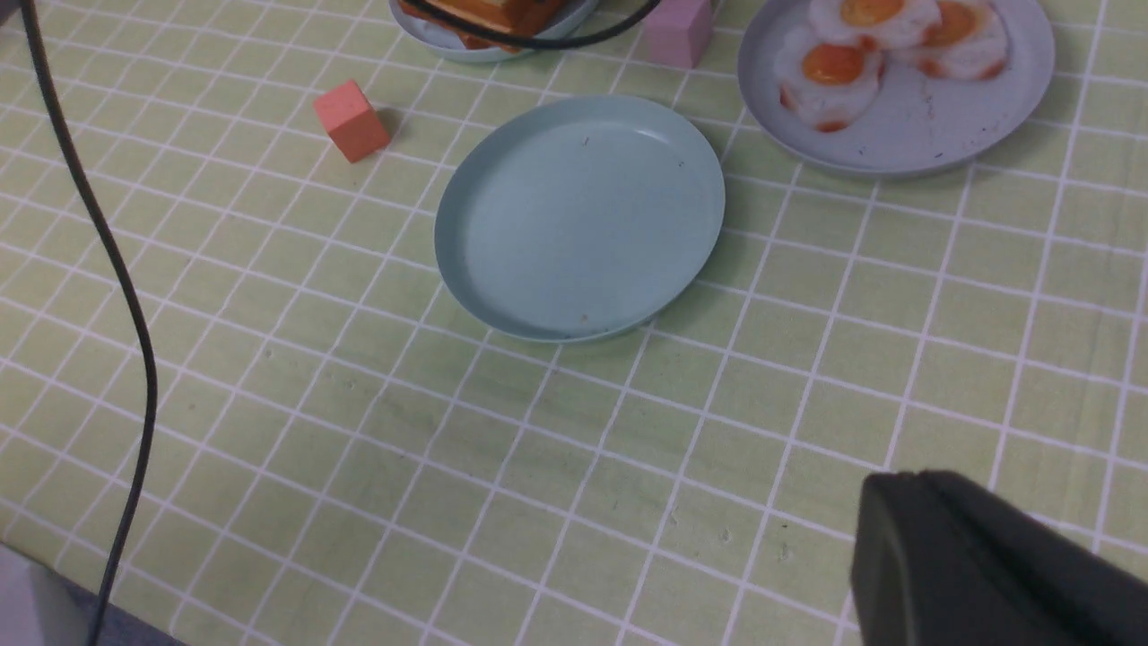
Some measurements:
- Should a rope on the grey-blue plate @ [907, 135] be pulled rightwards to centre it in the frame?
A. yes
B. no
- B
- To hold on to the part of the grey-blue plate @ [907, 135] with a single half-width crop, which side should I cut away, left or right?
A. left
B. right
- A
